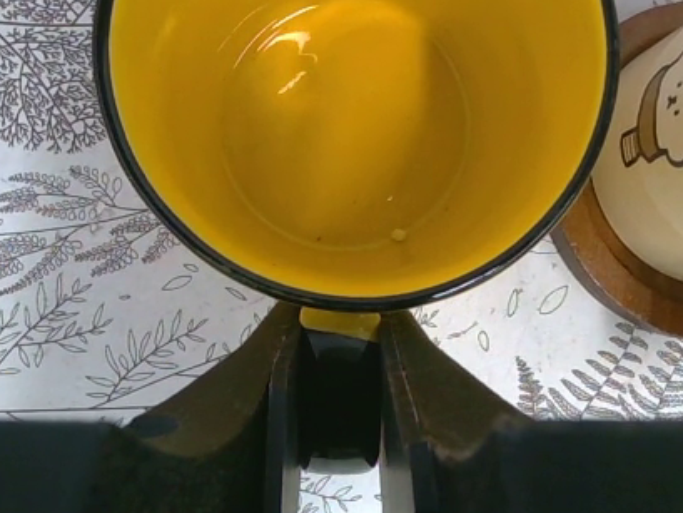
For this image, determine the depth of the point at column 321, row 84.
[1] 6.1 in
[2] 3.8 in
1
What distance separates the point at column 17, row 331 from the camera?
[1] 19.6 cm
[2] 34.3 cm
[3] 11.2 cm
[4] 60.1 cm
1
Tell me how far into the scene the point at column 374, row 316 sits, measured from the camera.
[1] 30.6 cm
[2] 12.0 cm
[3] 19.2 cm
2
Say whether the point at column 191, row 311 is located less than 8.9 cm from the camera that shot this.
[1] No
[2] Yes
1
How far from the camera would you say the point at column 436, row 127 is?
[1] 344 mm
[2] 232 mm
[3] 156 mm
3
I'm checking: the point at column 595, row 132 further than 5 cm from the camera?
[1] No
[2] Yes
2
